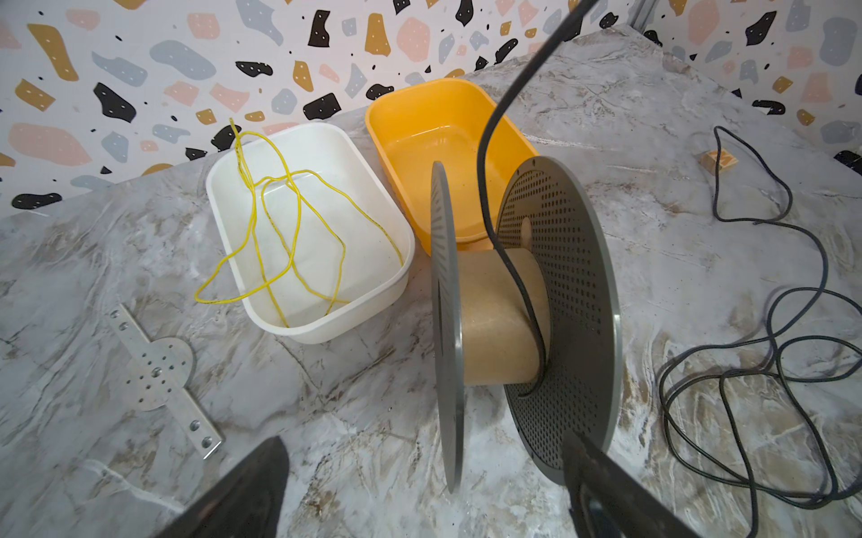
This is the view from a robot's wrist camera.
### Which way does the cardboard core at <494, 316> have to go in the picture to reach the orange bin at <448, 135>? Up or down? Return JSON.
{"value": "up"}

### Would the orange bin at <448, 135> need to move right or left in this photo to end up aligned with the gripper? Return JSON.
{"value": "left"}

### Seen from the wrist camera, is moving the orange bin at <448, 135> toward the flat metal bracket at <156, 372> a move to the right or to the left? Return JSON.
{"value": "left"}

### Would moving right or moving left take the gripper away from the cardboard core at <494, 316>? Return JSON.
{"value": "left"}

